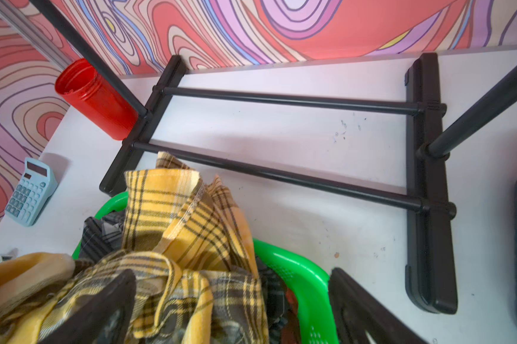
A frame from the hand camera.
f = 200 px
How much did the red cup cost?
I can't tell from a photo.

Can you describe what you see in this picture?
A black rack stands on a white surface beside a green container of plaid cloth, with a red cup and a light blue calculator nearby and a swirly patterned backdrop behind.

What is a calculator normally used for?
Doing arithmetic.

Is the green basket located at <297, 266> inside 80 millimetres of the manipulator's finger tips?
No

